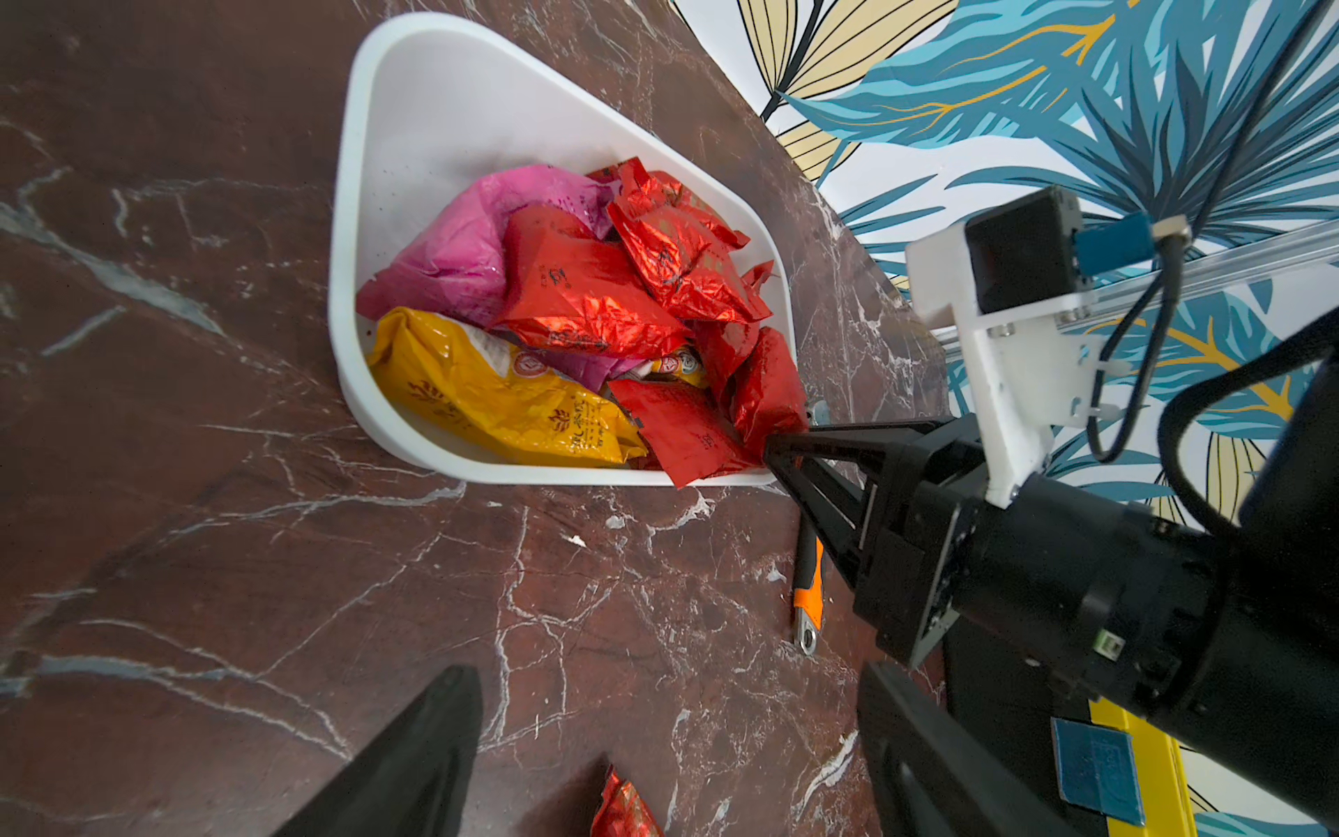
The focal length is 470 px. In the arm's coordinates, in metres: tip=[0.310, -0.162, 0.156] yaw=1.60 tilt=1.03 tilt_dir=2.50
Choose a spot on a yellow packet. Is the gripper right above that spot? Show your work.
Yellow packet: at (471, 381)
Where the gripper would land: (418, 619)
Offset right in the picture: about -0.011 m (measured parallel to the ground, though from here the point appears right of the landing spot)
Offset up in the picture: about 0.079 m
Picture right, in the arm's axes = (cos(yaw), sin(yaw)) = (cos(1.60), sin(1.60)) = (-0.029, 1.000)
Picture up, in the arm's axes = (-sin(yaw), cos(yaw)) = (-1.000, -0.029)
Move = offset right * picture right + offset up * picture up = -0.011 * (-0.029, 1.000) + 0.079 * (-1.000, -0.029) = (-0.079, -0.013) m
Goal = tip + move = (0.310, -0.162) + (-0.079, -0.013) = (0.231, -0.175) m
Length of the move = sqrt((-0.079)^2 + (-0.013)^2) = 0.080 m
Lined up (within 0.02 m)? 0.080 >= 0.02, so no
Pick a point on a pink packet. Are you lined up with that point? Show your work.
Pink packet: at (448, 274)
Where the gripper would land: (418, 619)
Offset right in the picture: about -0.023 m (measured parallel to the ground, though from here the point appears right of the landing spot)
Offset up in the picture: about 0.114 m
Picture right, in the arm's axes = (cos(yaw), sin(yaw)) = (cos(1.60), sin(1.60)) = (-0.029, 1.000)
Picture up, in the arm's axes = (-sin(yaw), cos(yaw)) = (-1.000, -0.029)
Move = offset right * picture right + offset up * picture up = -0.023 * (-0.029, 1.000) + 0.114 * (-1.000, -0.029) = (-0.113, -0.026) m
Goal = tip + move = (0.310, -0.162) + (-0.113, -0.026) = (0.197, -0.188) m
Length of the move = sqrt((-0.113)^2 + (-0.026)^2) = 0.116 m
Lined up (within 0.02 m)? 0.116 >= 0.02, so no
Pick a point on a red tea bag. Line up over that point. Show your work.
Red tea bag: at (579, 303)
Where the gripper would land: (418, 619)
Offset right in the picture: about 0.017 m
Offset up in the picture: about 0.110 m
Picture right, in the arm's axes = (cos(yaw), sin(yaw)) = (cos(1.60), sin(1.60)) = (-0.029, 1.000)
Picture up, in the arm's axes = (-sin(yaw), cos(yaw)) = (-1.000, -0.029)
Move = offset right * picture right + offset up * picture up = 0.017 * (-0.029, 1.000) + 0.110 * (-1.000, -0.029) = (-0.110, 0.014) m
Goal = tip + move = (0.310, -0.162) + (-0.110, 0.014) = (0.200, -0.148) m
Length of the move = sqrt((-0.110)^2 + 0.014^2) = 0.111 m
Already lined up (within 0.02 m)? 0.111 >= 0.02, so no
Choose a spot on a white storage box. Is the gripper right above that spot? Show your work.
White storage box: at (457, 109)
Where the gripper would land: (418, 619)
Offset right in the picture: about -0.022 m (measured parallel to the ground, though from here the point appears right of the landing spot)
Offset up in the picture: about 0.193 m
Picture right, in the arm's axes = (cos(yaw), sin(yaw)) = (cos(1.60), sin(1.60)) = (-0.029, 1.000)
Picture up, in the arm's axes = (-sin(yaw), cos(yaw)) = (-1.000, -0.029)
Move = offset right * picture right + offset up * picture up = -0.022 * (-0.029, 1.000) + 0.193 * (-1.000, -0.029) = (-0.192, -0.028) m
Goal = tip + move = (0.310, -0.162) + (-0.192, -0.028) = (0.118, -0.190) m
Length of the move = sqrt((-0.192)^2 + (-0.028)^2) = 0.194 m
Lined up (within 0.02 m)? 0.194 >= 0.02, so no
